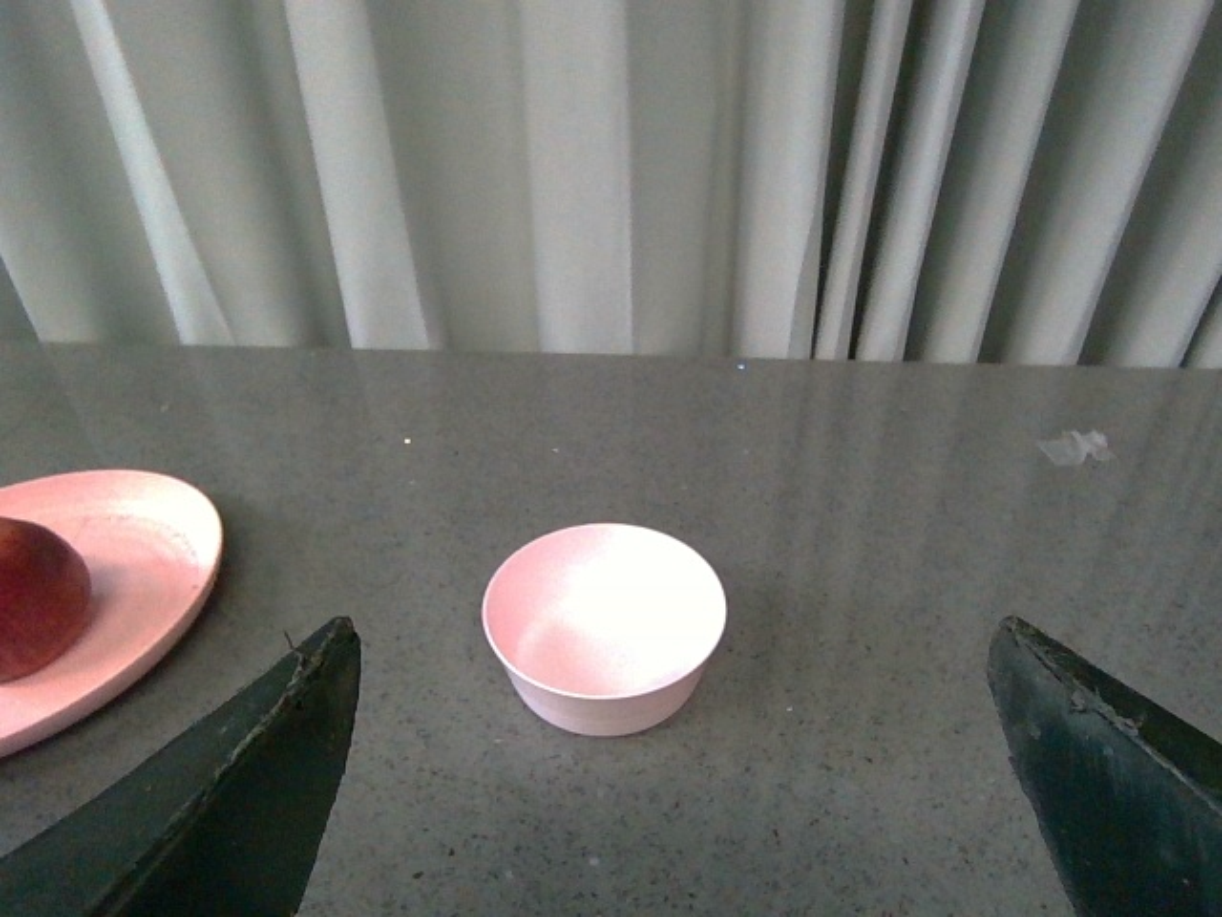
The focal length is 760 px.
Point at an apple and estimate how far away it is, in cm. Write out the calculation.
Position in the image: (44, 574)
Endpoints: (45, 530), (45, 665)
Size in the image = 665 - 530 = 135 px
Real size ≈ 6.8 cm
Depth = focal length × real size / size in the image = 760 × 6.8 / 135 = 38.3 cm
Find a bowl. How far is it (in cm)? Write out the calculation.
Position in the image: (604, 612)
Endpoints: (485, 629), (722, 629)
Size in the image = 722 - 485 = 237 px
Real size ≈ 11.2 cm
Depth = focal length × real size / size in the image = 760 × 11.2 / 237 = 35.9 cm
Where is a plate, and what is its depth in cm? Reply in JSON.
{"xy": [142, 526], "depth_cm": 46.6}
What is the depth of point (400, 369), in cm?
64.6
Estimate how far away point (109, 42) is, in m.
0.582
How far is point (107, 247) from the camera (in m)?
0.703
